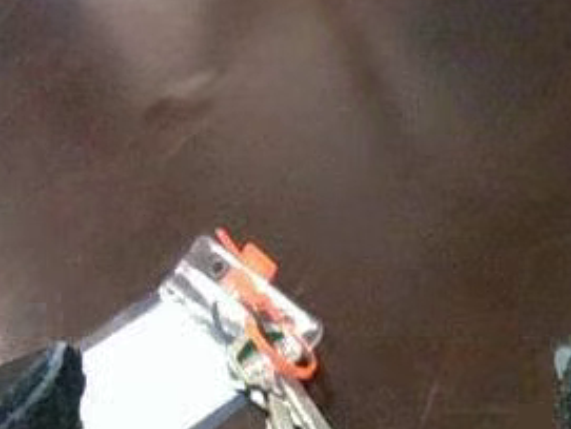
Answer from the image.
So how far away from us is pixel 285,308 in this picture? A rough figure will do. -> ~28 centimetres
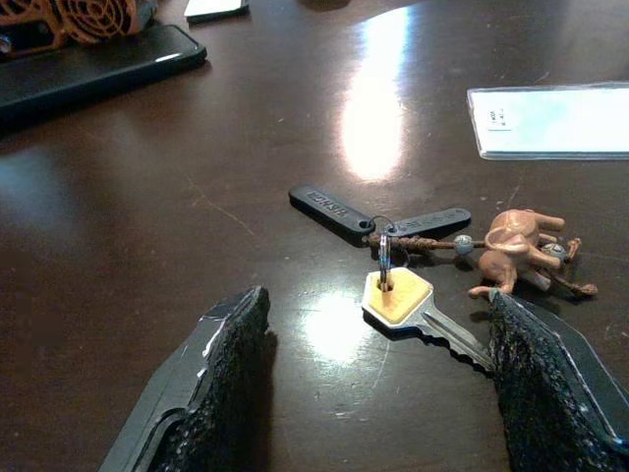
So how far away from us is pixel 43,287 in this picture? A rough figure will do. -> ~15 centimetres
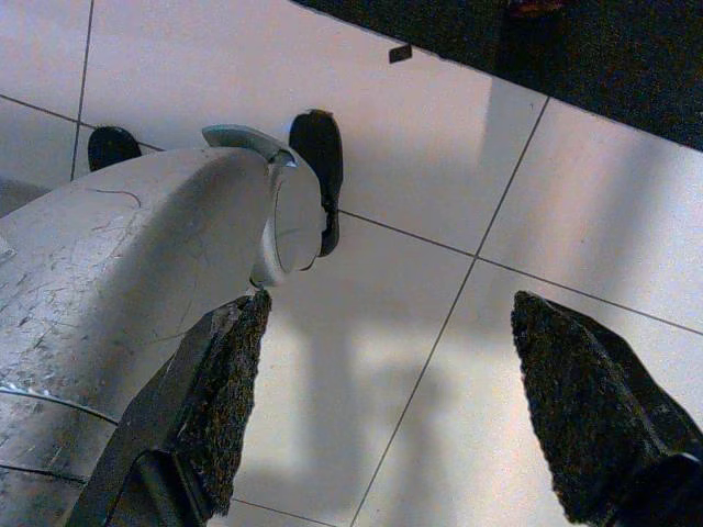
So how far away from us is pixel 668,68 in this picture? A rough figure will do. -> ~56 centimetres
